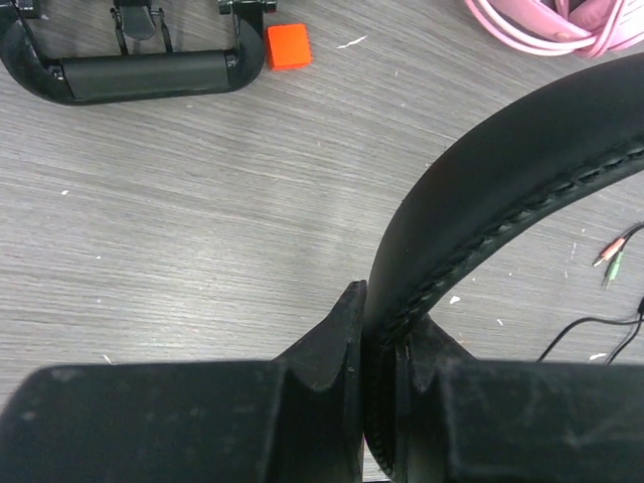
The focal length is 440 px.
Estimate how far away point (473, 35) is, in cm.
36.8
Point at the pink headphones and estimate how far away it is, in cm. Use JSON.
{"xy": [606, 25], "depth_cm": 33.5}
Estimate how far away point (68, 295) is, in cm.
28.5
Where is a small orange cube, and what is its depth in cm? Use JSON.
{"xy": [289, 50], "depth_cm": 28.8}
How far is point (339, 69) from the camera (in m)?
0.328
